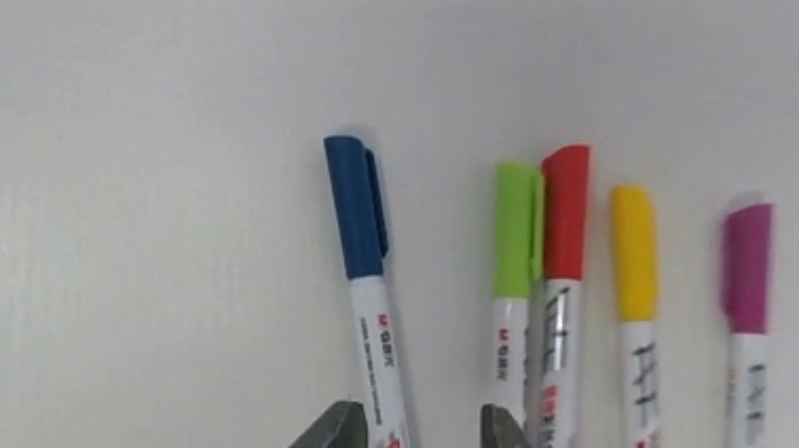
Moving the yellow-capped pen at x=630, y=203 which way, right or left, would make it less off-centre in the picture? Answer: left
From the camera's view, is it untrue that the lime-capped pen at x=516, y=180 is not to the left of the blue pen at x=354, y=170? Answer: no
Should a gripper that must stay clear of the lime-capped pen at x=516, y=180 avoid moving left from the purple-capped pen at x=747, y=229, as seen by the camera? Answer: yes
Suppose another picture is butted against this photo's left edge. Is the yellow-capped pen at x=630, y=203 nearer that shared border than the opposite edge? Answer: no
